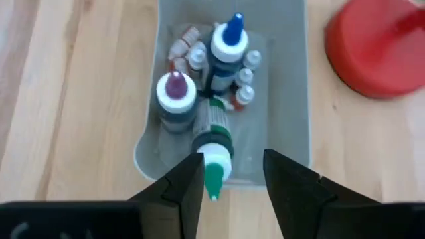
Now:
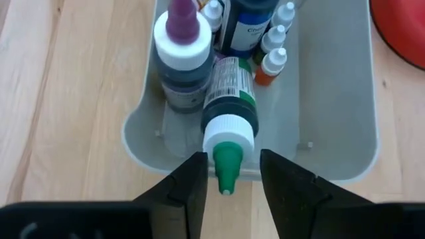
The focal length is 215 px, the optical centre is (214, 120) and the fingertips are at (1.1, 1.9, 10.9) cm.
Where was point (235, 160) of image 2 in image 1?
[218, 175]
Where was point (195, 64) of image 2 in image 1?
[185, 109]
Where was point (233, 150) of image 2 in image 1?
[216, 168]
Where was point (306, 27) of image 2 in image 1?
[274, 62]
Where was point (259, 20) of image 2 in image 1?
[228, 74]
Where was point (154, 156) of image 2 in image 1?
[155, 170]
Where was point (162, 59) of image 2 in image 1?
[162, 106]
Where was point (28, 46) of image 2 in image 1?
[47, 77]
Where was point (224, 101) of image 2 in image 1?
[208, 134]
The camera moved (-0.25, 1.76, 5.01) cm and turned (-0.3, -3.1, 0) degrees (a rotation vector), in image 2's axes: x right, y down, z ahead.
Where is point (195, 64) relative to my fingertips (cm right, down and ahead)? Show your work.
In image 1: (185, 109)
Lens distortion: small
With the camera's turn undone = (185, 109) rotated by (0.3, 3.1, 0) degrees = (197, 108)
Shift in y = 108 - 64 = 44 px
Pixels from centre = 108 - 120 = -12 px
Depth = (focal length × move down - pixels from centre × move ahead) / shift = (215 × 1.76 - (-12) × 5.01) / 44 = (378.4 - (-60.12)) / 44 = 438.52 / 44 = 10.0 cm
Right of the camera = (x - centre x) × depth / focal length = (195 - 214) × 10.0 / 215 = -0.9 cm
Down from the camera = (y - centre y) × depth / focal length = (64 - 120) × 10.0 / 215 = -2.6 cm
From the fingertips = (right, down, depth) - fingertips = (-0.9, -2.6, 10.0) - (1.1, 1.9, 10.9) = (-2.0, -4.5, -0.9) cm
Between the fingers? no
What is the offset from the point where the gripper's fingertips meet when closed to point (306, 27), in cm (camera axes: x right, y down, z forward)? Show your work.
In image 1: (274, 62)
Lens distortion: small
With the camera's turn undone = (274, 62) rotated by (0.3, 3.1, 0) degrees = (287, 60)
Shift in y = 60 - 27 = 33 px
Pixels from centre = 60 - 120 = -60 px
Depth = (focal length × move down - pixels from centre × move ahead) / shift = (215 × 1.76 - (-60) × 5.01) / 33 = (378.4 - (-300.6)) / 33 = 679 / 33 = 20.6 cm
Right of the camera = (x - centre x) × depth / focal length = (306 - 214) × 20.6 / 215 = 8.8 cm
Down from the camera = (y - centre y) × depth / focal length = (27 - 120) × 20.6 / 215 = -8.9 cm
From the fingertips = (right, down, depth) - fingertips = (8.8, -8.9, 20.6) - (1.1, 1.9, 10.9) = (7.7, -10.8, 9.7) cm
Between the fingers? no
